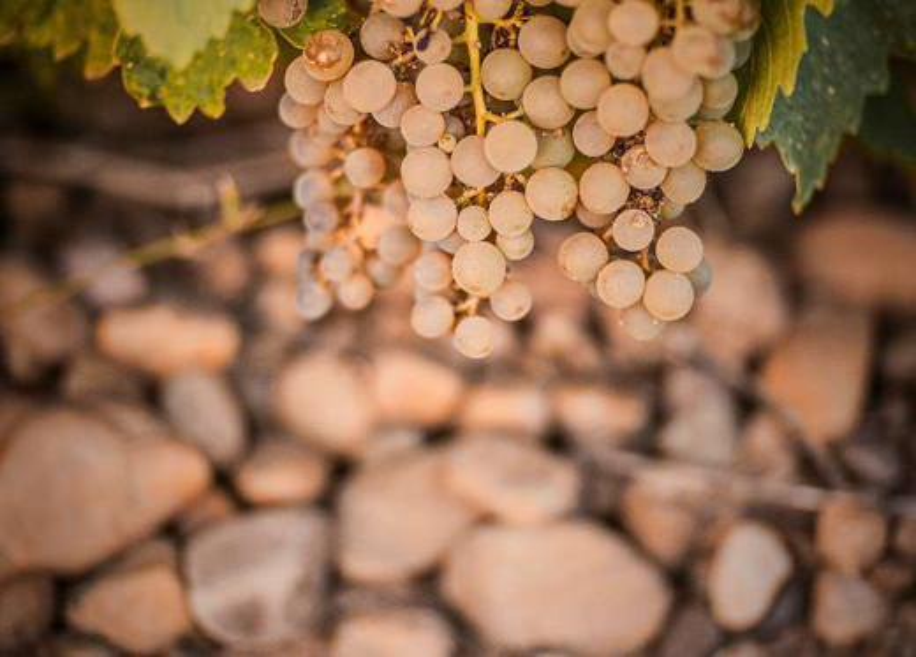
What's the camera depth reading for the green leaf at pixel (201, 69)?
498mm
is the rock at pixel (557, 589) further away than 1000mm from cam
Reply YES or NO.
NO
Work out how far the green leaf at pixel (201, 69) is from the rock at pixel (557, 589).
320mm
is the point at (744, 388) closer than 300mm to the camera
Reply YES or NO.
NO
Given the point at (88, 287) and the point at (361, 221), return the one closer to the camera.
The point at (361, 221)
What's the depth to the point at (435, 284)?
490mm
Between the point at (435, 284) and the point at (88, 287), how far is it?
328mm
